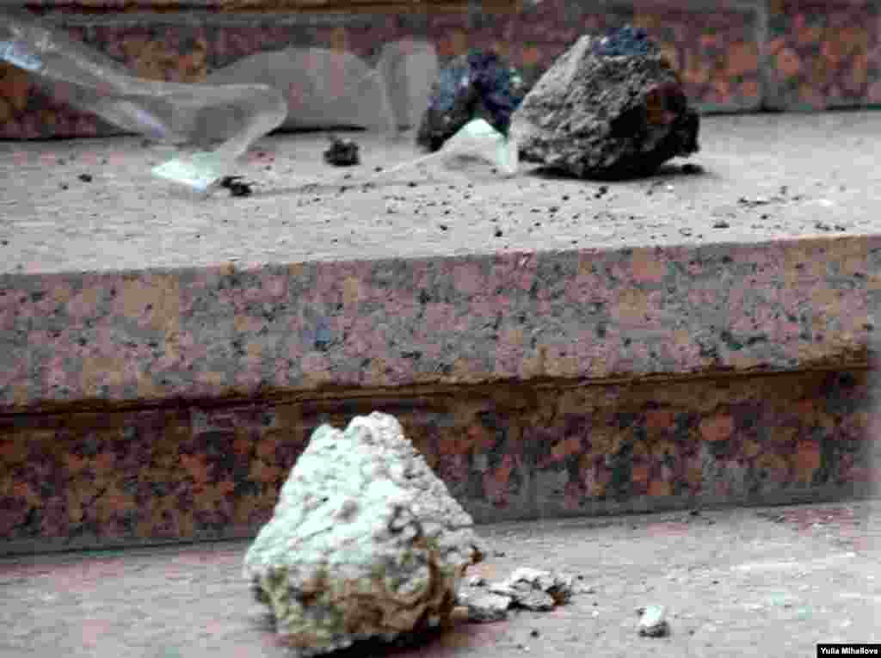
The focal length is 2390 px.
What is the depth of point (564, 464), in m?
1.237
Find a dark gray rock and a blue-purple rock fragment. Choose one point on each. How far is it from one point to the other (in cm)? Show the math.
Dark gray rock: at (607, 110), depth ≈ 142.3 cm
Blue-purple rock fragment: at (471, 97), depth ≈ 152.9 cm
Difference across the image ≈ 8.2 cm
Depth difference = 152.9 - 142.3 = 10.6 cm
Total distance = √(difference across the image² + depth difference²) = √(8.2² + 10.6²) = 13.4 cm
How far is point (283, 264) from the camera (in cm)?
120.2
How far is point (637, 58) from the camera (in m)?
1.430
